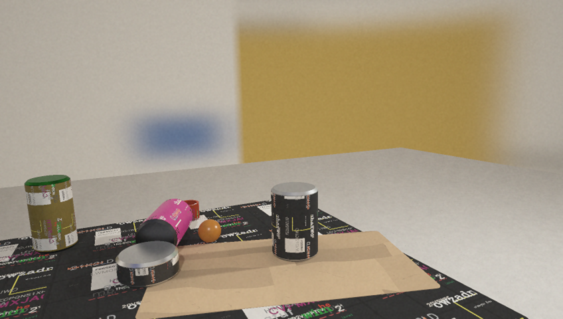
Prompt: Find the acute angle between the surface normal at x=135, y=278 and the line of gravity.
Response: approximately 90 degrees

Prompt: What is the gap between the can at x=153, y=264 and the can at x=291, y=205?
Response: approximately 14.4 centimetres

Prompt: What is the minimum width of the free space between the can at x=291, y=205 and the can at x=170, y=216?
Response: approximately 14.9 centimetres

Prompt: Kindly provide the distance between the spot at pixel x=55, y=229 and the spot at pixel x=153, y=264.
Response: approximately 23.3 centimetres

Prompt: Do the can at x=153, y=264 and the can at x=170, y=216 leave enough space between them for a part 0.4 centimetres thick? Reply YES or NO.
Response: YES

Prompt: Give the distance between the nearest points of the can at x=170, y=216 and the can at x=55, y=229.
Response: approximately 12.8 centimetres

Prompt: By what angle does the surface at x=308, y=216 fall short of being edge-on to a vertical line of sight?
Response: approximately 0 degrees

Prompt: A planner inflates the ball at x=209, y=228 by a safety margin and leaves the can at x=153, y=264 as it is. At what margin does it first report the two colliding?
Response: approximately 7.2 centimetres

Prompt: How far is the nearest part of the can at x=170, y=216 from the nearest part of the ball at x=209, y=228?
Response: approximately 2.1 centimetres

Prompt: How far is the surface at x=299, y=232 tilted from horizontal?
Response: approximately 90 degrees

